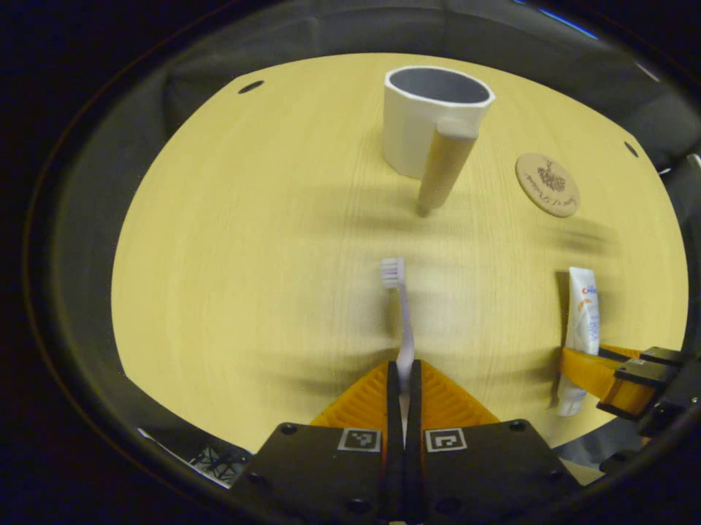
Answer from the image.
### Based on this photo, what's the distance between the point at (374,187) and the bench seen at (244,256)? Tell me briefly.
My estimate is 13.0 cm.

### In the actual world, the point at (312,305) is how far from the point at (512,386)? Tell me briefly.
Estimated: 18.2 cm.

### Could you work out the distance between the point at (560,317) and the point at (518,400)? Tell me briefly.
Around 9.4 cm.

